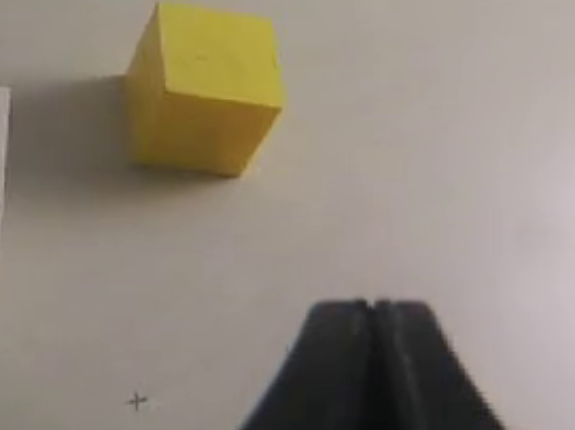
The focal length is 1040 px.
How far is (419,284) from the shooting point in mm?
561

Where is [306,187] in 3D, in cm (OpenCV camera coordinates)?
(1.0, -1.5, 56.9)

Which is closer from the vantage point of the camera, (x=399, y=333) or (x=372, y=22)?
(x=399, y=333)

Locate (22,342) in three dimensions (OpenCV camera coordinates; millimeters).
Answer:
(-111, 52, 460)

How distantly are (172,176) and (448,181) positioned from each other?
0.171 m

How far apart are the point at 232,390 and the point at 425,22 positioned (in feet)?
1.046

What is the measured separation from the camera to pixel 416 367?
9.9 cm

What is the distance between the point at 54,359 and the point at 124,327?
0.113 ft

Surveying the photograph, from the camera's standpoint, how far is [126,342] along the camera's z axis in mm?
478

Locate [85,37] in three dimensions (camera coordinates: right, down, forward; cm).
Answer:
(-10.9, -9.7, 57.1)

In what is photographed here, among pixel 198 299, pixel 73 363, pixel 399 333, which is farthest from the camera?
pixel 198 299

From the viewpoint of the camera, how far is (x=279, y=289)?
525 millimetres

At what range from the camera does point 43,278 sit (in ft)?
1.576

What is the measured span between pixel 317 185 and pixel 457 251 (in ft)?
0.289

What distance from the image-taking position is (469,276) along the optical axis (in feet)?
1.895

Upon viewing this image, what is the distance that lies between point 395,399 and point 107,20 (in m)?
0.517

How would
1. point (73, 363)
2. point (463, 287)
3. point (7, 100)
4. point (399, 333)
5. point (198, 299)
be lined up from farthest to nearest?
point (463, 287), point (198, 299), point (73, 363), point (7, 100), point (399, 333)

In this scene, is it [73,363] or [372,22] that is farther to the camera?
[372,22]

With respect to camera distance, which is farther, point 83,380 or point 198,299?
point 198,299

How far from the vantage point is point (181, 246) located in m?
0.517

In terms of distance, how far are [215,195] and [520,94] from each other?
25.3cm

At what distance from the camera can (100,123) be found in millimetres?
541

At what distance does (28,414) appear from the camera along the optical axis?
0.445 metres
